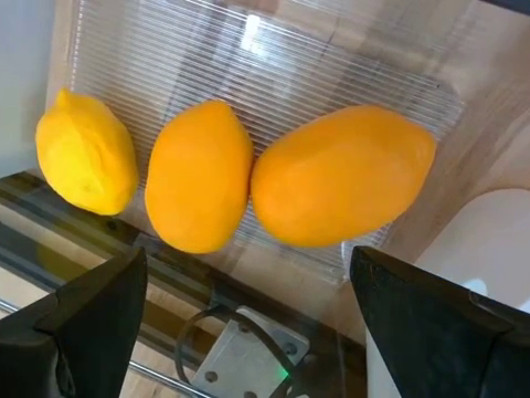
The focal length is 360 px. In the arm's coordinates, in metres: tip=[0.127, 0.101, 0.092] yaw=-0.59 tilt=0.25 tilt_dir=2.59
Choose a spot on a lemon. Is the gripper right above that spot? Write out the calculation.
Lemon: pixel (86, 153)
Going straight down, the gripper lands at: (270, 204)
Error right in the image ≈ -0.094 m
Error up in the image ≈ 0.018 m
Image right, in the arm's axes = (cos(yaw), sin(yaw)) = (cos(-0.59), sin(-0.59)) = (0.831, -0.556)
Image up, in the arm's axes = (-sin(yaw), cos(yaw)) = (0.556, 0.831)
Move = error right * image right + error up * image up = -0.094 * (0.831, -0.556) + 0.018 * (0.556, 0.831) = (-0.068, 0.067) m
Target = tip + move = (0.127, 0.101) + (-0.068, 0.067) = (0.059, 0.168) m
Distance to move = sqrt((-0.068)^2 + 0.067^2) = 0.095 m
Lined up (within 0.02 m)? 0.095 >= 0.02, so no
